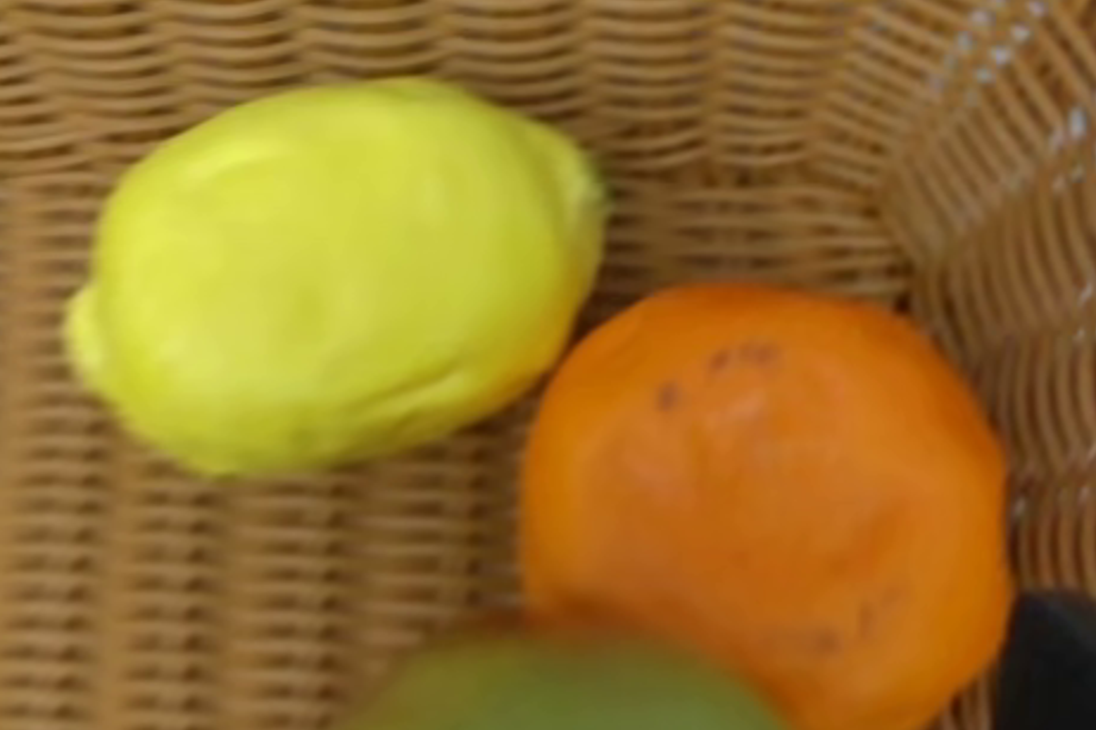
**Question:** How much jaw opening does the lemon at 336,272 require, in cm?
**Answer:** 5.8 centimetres.

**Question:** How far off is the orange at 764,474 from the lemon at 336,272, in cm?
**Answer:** 6.6 centimetres.

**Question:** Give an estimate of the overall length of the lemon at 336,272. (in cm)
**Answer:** 8.5 centimetres.

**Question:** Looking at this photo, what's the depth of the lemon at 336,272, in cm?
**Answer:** 21.0 centimetres.

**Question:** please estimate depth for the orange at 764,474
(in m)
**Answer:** 0.195 metres.

